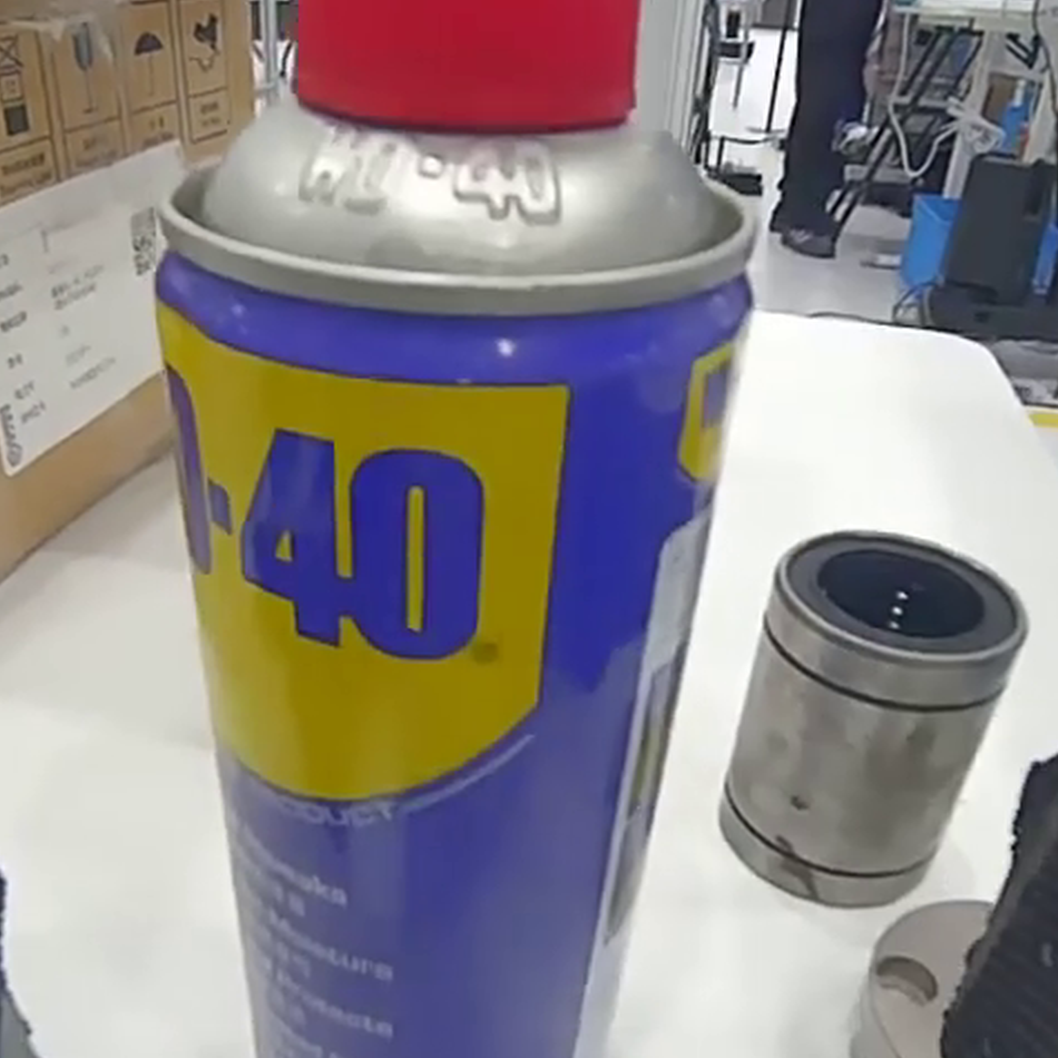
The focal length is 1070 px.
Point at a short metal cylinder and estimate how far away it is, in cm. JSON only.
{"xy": [889, 647], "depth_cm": 20.7}
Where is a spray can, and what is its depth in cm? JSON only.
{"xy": [453, 310], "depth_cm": 8.7}
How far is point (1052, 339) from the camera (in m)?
2.479
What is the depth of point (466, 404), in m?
0.091
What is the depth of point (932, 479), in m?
0.427
